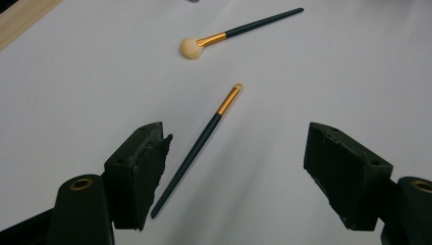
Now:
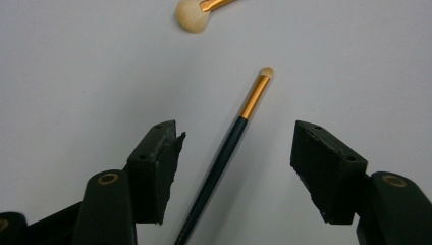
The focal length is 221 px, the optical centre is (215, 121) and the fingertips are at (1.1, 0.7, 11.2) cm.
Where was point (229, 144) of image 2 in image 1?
[201, 139]
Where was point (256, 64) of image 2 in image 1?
[232, 81]
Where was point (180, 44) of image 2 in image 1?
[180, 67]
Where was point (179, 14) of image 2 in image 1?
[183, 47]
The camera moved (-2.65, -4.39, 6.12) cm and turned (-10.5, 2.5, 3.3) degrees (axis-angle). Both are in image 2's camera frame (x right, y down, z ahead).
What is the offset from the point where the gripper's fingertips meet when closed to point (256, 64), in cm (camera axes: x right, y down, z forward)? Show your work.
In image 1: (232, 81)
Lens distortion: small
Corrected for the turn = (232, 81) rotated by (10.5, -2.5, -3.3) degrees = (219, 37)
Parallax in x = 219 − 256 = -37 px
Pixels from centre = 219 − 215 = 4 px
Depth = (focal length × move right − pixels from centre × move ahead) / parallax = (221 × (-2.65) − 4 × 6.12) / (-37) = (-585.65 − 24.48) / (-37) = -610.13 / (-37) = 16.5 cm
Right of the camera = (x − centre x) × depth / focal length = (256 − 215) × 16.5 / 221 = 3.1 cm
Down from the camera = (y − centre y) × depth / focal length = (64 − 121) × 16.5 / 221 = -4.3 cm
From the fingertips = (right, down, depth) − fingertips = (3.1, -4.3, 16.5) − (1.1, 0.7, 11.2) = (2.0, -5.0, 5.3) cm
Between the fingers? no
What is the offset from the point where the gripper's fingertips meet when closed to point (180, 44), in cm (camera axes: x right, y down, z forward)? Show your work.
In image 1: (180, 67)
Lens distortion: small
Corrected for the turn = (180, 67) rotated by (10.5, -2.5, -3.3) degrees = (163, 23)
Parallax in y = 23 − 44 = -21 px
Pixels from centre = 23 − 121 = -98 px
Depth = (focal length × move down − pixels from centre × move ahead) / parallax = (221 × (-4.39) − (-98) × 6.12) / (-21) = (-970.19 − (-599.76)) / (-21) = -370.43 / (-21) = 17.6 cm
Right of the camera = (x − centre x) × depth / focal length = (180 − 215) × 17.6 / 221 = -2.8 cm
Down from the camera = (y − centre y) × depth / focal length = (44 − 121) × 17.6 / 221 = -6.1 cm
From the fingertips = (right, down, depth) − fingertips = (-2.8, -6.1, 17.6) − (1.1, 0.7, 11.2) = (-3.9, -6.8, 6.4) cm
Between the fingers? no
